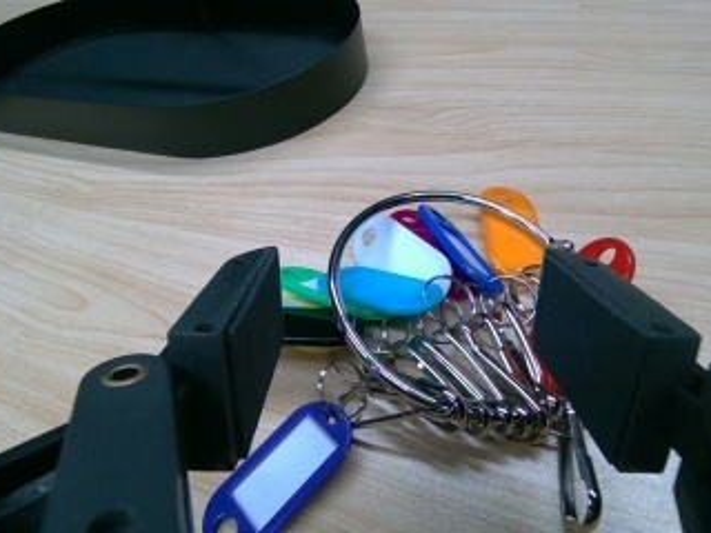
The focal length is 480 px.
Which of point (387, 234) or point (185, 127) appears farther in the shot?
point (185, 127)

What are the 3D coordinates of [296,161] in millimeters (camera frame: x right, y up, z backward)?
(-28, 51, -236)

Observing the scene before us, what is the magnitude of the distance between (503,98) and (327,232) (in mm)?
121

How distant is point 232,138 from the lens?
0.793ft

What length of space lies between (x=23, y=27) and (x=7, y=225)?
0.755 feet

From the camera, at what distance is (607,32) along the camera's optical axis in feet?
0.90

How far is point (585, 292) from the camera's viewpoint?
8.1 centimetres

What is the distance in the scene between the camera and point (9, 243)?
229mm

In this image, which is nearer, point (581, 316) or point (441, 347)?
point (581, 316)

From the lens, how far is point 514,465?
0.410 feet

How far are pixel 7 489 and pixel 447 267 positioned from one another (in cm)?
12.0

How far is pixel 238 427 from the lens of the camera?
76mm

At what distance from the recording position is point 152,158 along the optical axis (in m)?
0.26

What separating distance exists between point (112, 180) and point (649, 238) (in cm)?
24.6

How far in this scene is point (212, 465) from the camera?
76 mm

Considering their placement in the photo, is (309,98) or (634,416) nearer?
(634,416)

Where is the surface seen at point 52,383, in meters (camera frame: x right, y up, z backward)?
(-0.105, -0.040, -0.169)

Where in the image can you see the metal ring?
(341, 307)
